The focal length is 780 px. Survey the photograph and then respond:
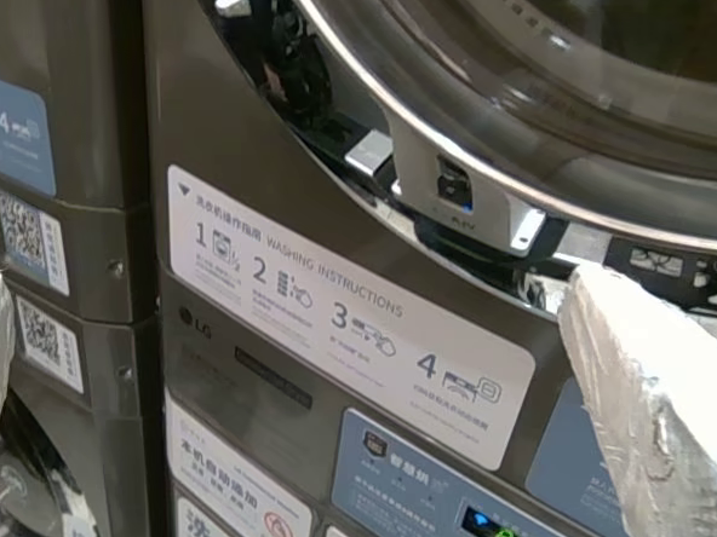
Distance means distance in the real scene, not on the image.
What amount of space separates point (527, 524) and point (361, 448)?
117 mm

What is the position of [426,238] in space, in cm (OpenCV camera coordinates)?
(3.3, -1.5, 41.8)

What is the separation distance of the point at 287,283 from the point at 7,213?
14.42 inches

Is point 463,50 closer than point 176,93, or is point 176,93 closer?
point 463,50

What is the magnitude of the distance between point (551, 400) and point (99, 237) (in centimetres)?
42.1

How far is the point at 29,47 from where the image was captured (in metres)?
0.582

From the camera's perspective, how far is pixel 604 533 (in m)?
0.443

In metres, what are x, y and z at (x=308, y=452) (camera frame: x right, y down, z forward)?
(-0.038, 0.136, 0.576)

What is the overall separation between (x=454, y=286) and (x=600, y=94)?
11.4 centimetres

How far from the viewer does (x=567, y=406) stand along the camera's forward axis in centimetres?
41.9

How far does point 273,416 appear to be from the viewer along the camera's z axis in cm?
58.3

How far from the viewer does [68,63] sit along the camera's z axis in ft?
1.898

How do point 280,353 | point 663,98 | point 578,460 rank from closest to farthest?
point 663,98, point 578,460, point 280,353

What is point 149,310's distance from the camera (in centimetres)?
73.2

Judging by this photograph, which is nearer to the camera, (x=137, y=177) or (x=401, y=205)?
(x=401, y=205)

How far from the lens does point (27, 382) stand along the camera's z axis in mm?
865

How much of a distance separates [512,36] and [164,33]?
0.216 meters

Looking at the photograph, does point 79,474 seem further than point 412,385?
Yes

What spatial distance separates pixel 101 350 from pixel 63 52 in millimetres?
305

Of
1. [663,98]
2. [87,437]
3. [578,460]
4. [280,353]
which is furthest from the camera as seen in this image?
[87,437]

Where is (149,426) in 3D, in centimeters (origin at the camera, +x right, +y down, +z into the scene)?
(-22.5, 17.0, 81.8)

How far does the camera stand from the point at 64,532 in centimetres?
105.3

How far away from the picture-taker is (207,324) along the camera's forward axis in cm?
58.6
